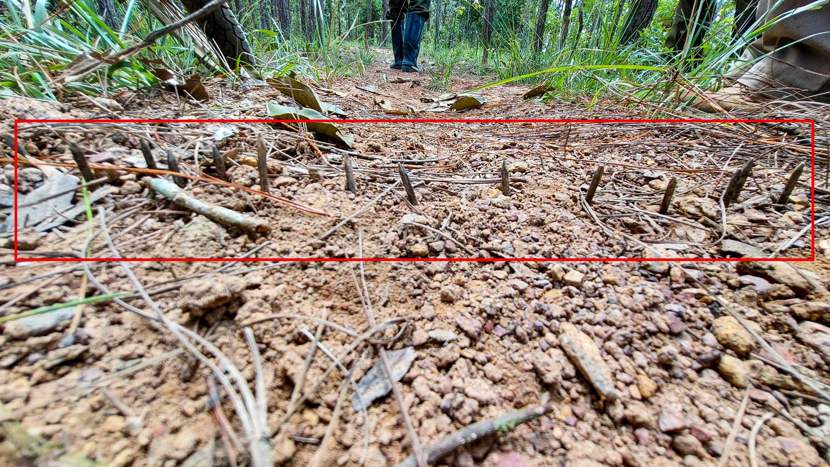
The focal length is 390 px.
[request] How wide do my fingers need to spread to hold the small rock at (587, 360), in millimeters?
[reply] That'd be about 15mm.
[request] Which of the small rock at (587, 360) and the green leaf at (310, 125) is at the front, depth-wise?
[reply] Looks like the small rock.
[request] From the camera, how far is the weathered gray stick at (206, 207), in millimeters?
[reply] Roughly 296mm.
